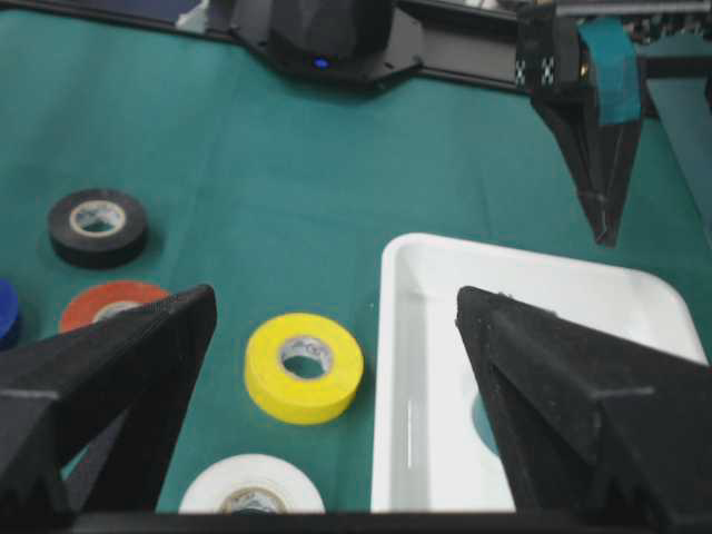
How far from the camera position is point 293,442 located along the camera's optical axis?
0.420 meters

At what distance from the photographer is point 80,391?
0.305ft

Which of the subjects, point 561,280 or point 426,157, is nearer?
point 561,280

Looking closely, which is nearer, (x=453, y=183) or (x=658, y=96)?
(x=453, y=183)

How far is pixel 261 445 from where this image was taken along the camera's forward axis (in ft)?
1.363

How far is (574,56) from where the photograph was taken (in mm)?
370

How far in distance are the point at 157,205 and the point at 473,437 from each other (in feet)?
0.933

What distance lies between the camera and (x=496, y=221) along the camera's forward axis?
602mm

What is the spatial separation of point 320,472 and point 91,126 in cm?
35.4

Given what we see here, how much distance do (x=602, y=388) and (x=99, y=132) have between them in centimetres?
56.5

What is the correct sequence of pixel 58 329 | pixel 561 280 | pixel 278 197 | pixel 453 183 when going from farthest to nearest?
pixel 453 183, pixel 278 197, pixel 561 280, pixel 58 329

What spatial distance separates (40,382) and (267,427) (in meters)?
0.338

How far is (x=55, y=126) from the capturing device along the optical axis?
582mm

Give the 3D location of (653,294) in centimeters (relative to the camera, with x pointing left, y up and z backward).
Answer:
(-21.5, -1.2, -51.5)

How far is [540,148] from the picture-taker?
0.695 meters

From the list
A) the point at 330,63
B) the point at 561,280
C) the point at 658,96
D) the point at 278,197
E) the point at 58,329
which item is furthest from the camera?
the point at 658,96

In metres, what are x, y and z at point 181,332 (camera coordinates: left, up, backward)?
(0.031, -0.010, -0.129)

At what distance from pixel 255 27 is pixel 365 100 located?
13.6cm

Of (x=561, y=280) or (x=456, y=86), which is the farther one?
(x=456, y=86)

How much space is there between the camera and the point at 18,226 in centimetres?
49.9

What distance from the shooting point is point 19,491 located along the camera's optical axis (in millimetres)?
79

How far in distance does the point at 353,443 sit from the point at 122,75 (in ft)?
1.358

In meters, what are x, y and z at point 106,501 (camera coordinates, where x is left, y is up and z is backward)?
(0.040, -0.036, -0.116)
